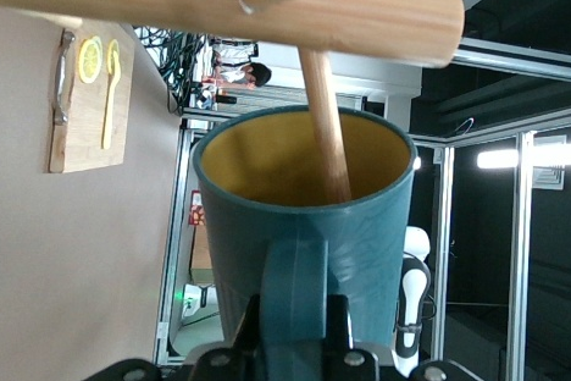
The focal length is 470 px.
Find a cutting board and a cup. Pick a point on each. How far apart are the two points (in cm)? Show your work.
Cutting board: pixel (75, 152), depth ≈ 63.2 cm
Cup: pixel (292, 247), depth ≈ 13.4 cm
Gap across the image ≈ 32.9 cm
Depth gap = 63.2 - 13.4 = 49.8 cm
Distance = sqrt(gap across the image^2 + depth gap^2) = sqrt(32.9^2 + 49.8^2) = 59.7 cm
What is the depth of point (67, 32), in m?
0.588
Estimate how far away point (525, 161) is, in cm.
161.5
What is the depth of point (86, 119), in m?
0.664
